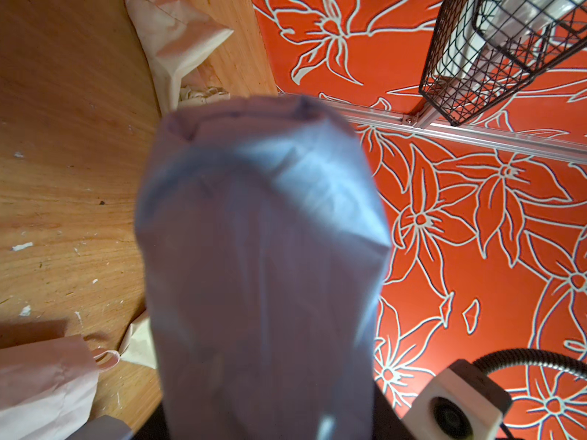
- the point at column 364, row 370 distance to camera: 7cm
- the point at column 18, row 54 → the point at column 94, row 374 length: 19cm
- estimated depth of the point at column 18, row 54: 12cm
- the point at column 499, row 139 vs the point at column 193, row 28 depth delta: 49cm
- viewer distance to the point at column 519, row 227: 69cm
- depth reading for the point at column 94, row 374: 17cm
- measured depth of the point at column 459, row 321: 70cm
